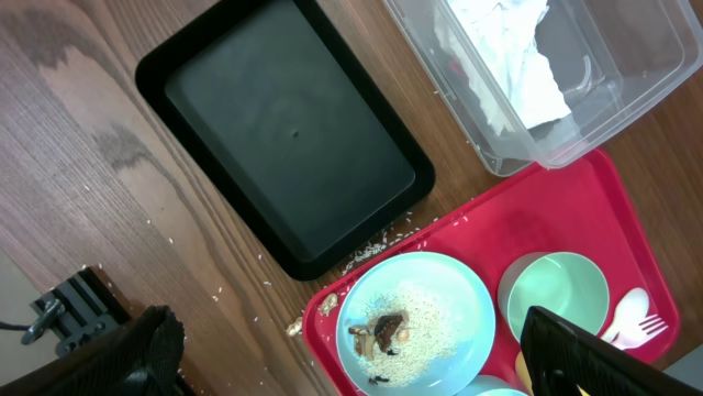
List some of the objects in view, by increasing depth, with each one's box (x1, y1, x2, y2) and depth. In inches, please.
1. white crumpled tissue: [434, 0, 571, 135]; 14.7 in
2. black metal clamp: [0, 268, 130, 356]; 15.1 in
3. black rectangular tray: [135, 0, 435, 280]; 15.4 in
4. clear plastic container: [384, 0, 703, 176]; 15.9 in
5. light blue bowl: [336, 252, 495, 396]; 16.7 in
6. green cup: [498, 252, 610, 342]; 17.0 in
7. red serving tray: [303, 151, 680, 395]; 17.1 in
8. white plastic fork: [612, 315, 669, 350]; 17.5 in
9. white plastic spoon: [601, 288, 649, 343]; 17.5 in

